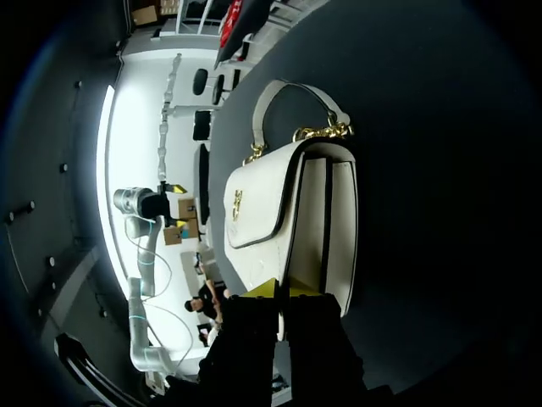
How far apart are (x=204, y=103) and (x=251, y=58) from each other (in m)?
1.113

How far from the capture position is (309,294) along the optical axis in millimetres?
87

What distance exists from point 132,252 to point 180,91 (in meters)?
2.796

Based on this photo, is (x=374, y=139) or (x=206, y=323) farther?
(x=206, y=323)

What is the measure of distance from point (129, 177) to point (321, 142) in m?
3.120

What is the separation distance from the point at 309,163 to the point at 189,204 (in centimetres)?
274.6

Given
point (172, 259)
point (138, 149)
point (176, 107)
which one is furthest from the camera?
point (172, 259)

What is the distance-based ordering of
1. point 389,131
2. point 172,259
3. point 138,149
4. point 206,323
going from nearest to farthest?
1. point 389,131
2. point 138,149
3. point 172,259
4. point 206,323

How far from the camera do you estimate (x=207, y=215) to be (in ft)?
4.879

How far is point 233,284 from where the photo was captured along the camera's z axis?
20.97 inches

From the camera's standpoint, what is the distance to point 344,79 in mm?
120

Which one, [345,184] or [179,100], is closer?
[345,184]

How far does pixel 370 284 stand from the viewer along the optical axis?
0.118 metres

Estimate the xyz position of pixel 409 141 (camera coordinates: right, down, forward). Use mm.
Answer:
(81, -43, 85)

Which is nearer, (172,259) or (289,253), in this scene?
(289,253)

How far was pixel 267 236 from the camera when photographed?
11.6cm

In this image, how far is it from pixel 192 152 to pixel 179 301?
289.7cm

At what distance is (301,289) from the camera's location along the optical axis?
9.4 centimetres

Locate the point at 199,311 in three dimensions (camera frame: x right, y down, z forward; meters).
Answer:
(-1.344, 1.677, 2.402)

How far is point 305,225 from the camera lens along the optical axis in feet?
0.378

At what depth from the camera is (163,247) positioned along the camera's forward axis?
8.591ft

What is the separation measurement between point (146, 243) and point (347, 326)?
817mm

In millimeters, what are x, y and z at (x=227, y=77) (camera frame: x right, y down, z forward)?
(-1038, -2578, 2680)
